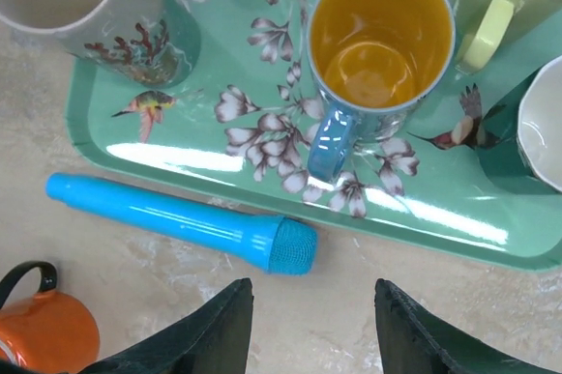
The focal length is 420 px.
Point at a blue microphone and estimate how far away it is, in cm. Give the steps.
Location: (189, 220)
Edge pixels: (52, 198), (315, 252)
Size in pixels = sqrt((315 - 52)^2 + (252 - 198)^2) = 268 px
True size: about 23.0 cm
Depth = focal length * true size / size in pixels = 420 * 23.0 / 268 = 36.0 cm
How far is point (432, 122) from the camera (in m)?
0.349
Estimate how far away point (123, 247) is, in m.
0.379
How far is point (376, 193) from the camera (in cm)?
35.7
